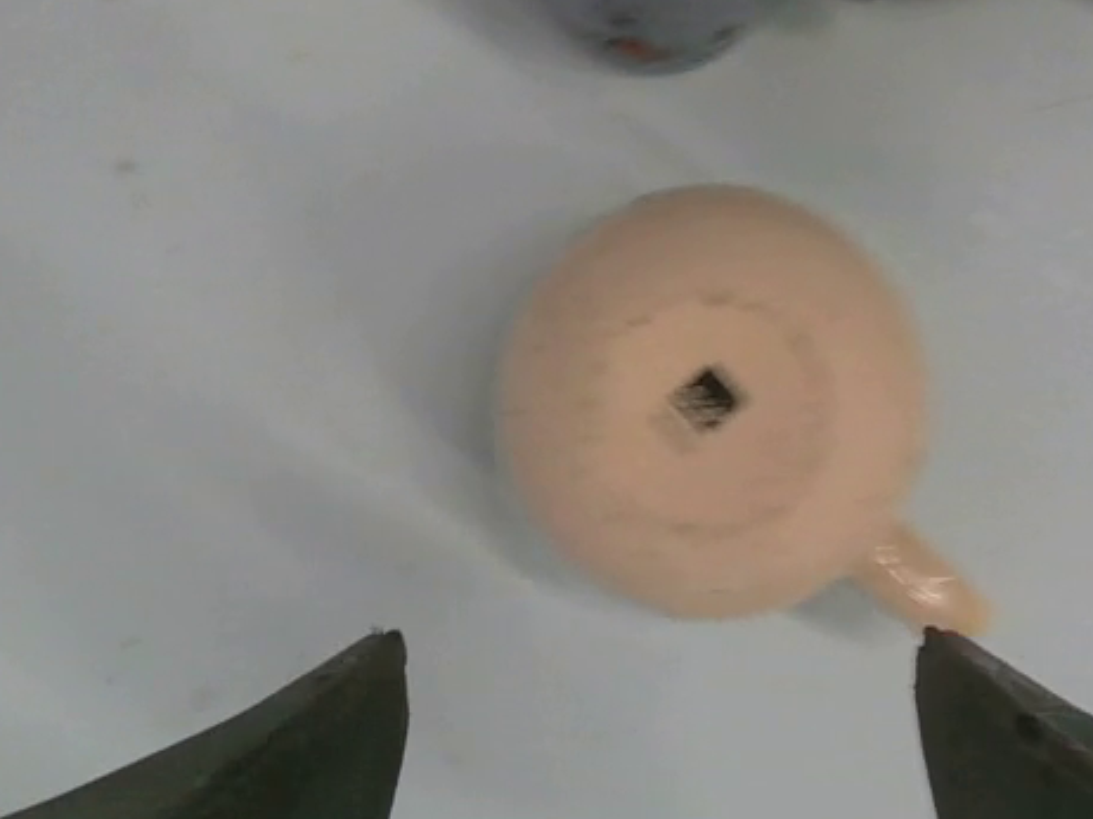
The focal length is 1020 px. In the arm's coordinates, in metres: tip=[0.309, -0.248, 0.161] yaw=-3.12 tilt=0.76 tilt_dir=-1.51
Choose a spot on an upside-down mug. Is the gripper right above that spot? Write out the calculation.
Upside-down mug: pixel (710, 396)
Going straight down, the gripper lands at: (678, 581)
Offset right in the picture ≈ 0.007 m
Offset up in the picture ≈ 0.038 m
Picture right, in the arm's axes = (cos(yaw), sin(yaw)) = (cos(-3.12), sin(-3.12)) = (-1.000, -0.022)
Picture up, in the arm's axes = (-sin(yaw), cos(yaw)) = (0.022, -1.000)
Move = offset right · picture right + offset up · picture up = 0.007 · (-1.000, -0.022) + 0.038 · (0.022, -1.000) = (-0.006, -0.038) m
New position = tip + move = (0.309, -0.248) + (-0.006, -0.038) = (0.303, -0.286) m
Length of the move = √((-0.006)² + (-0.038)²) = 0.038 m
Lined up (within 0.02 m)? 0.038 ≥ 0.02, so no
